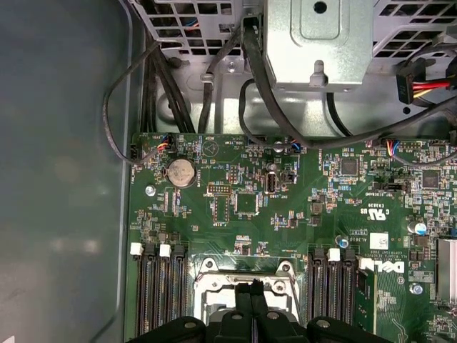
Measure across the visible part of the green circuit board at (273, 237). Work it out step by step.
Real span ≈ 22.5 cm
Edge pixels: (129, 236), (437, 240)
Span in the image = √((437 − 129)² + (240 − 236)²) = 308 px
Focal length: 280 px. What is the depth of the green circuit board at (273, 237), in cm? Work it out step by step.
Depth = focal length × real span ÷ span in the image = 280 × 22.5 ÷ 308 = 20.5 cm
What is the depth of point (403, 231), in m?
0.202
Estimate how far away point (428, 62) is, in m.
0.216
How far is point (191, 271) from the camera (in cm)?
20.9
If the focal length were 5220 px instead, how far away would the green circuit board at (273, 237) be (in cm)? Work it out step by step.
Depth = focal length × real span ÷ span in the image = 5220 × 22.5 ÷ 308 = 381.3 cm
